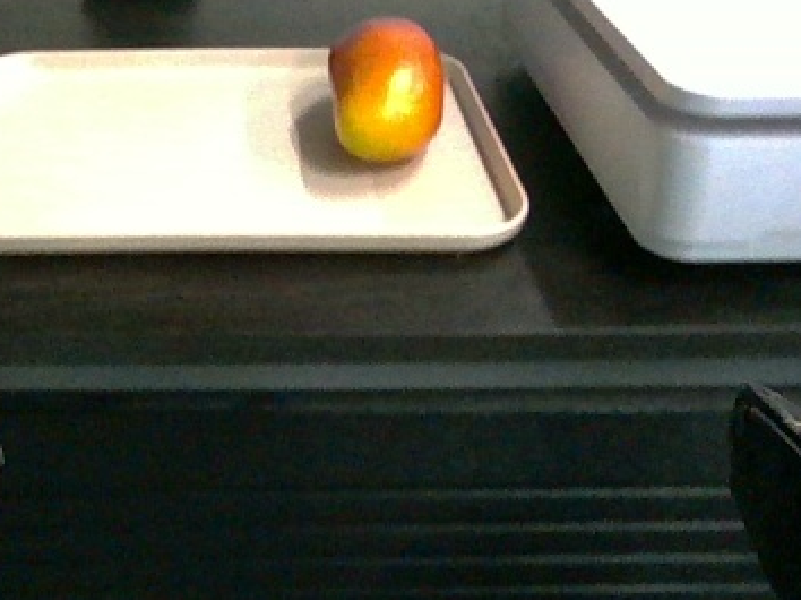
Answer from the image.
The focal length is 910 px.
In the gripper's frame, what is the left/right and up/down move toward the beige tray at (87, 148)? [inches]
Left 4.3 inches, down 6.0 inches.
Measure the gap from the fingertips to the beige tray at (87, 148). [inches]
16.2 inches.
